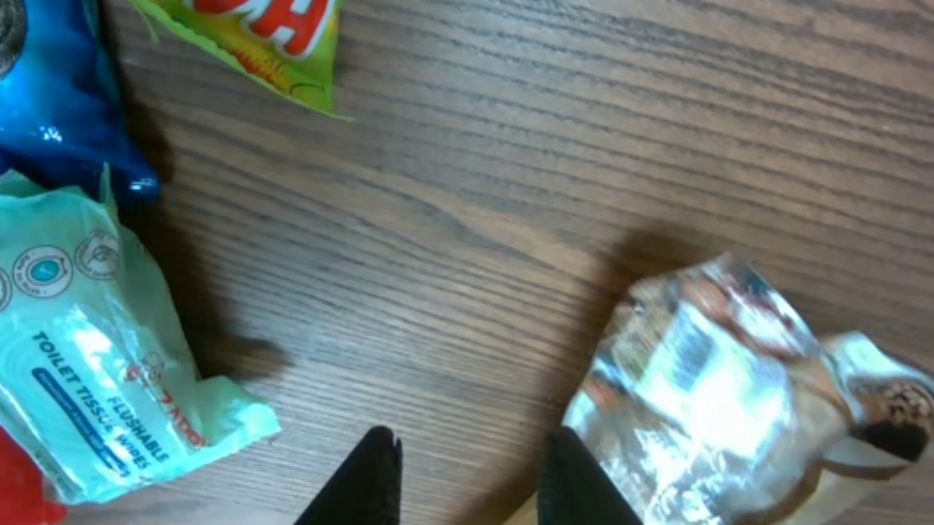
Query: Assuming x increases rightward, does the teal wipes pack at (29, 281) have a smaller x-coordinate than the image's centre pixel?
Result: yes
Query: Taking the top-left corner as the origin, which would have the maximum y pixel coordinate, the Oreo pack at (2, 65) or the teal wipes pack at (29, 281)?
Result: the teal wipes pack
